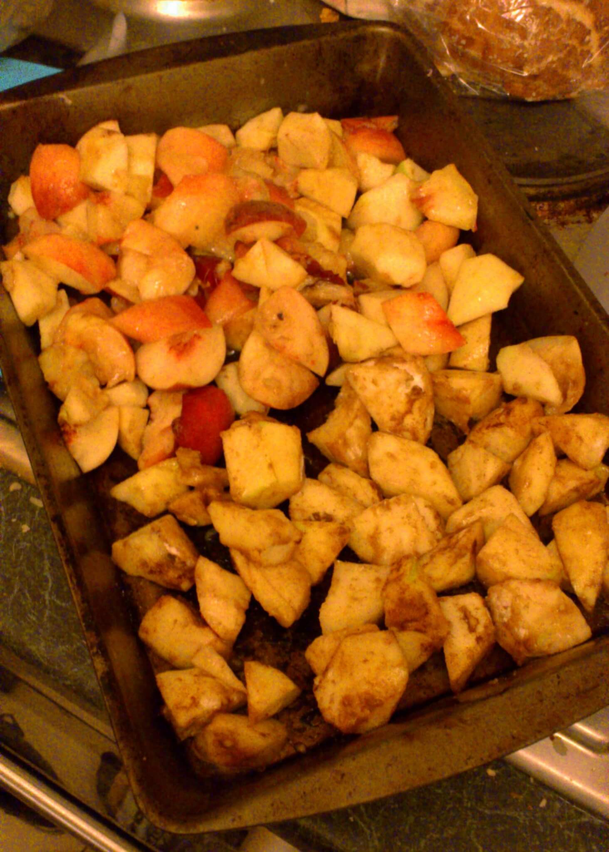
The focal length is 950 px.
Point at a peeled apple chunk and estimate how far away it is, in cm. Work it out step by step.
Pixel: (535, 618)
Opposite edges: (486, 600), (588, 638)
Span in the image = √((588 − 486)² + (638 − 600)²) = 109 px
Actual span ≈ 4.4 cm
Depth = focal length × actual span / span in the image = 950 × 4.4 / 109 = 38.3 cm
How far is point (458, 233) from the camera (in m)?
0.502
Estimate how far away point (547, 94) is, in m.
0.562
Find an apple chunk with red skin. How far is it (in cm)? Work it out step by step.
Pixel: (182, 359)
Opposite edges: (137, 372), (226, 346)
Span in the image = √((226 − 137)² + (372 − 346)²) = 93 px
Actual span ≈ 4.3 cm
Depth = focal length × actual span / span in the image = 950 × 4.3 / 93 = 43.9 cm
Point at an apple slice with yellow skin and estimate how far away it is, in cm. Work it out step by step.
Pixel: (72, 261)
Opposite edges: (26, 243), (113, 278)
Span in the image = √((113 − 26)² + (278 − 243)²) = 94 px
Actual span ≈ 4.5 cm
Depth = focal length × actual span / span in the image = 950 × 4.5 / 94 = 45.5 cm
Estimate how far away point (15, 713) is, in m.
0.411
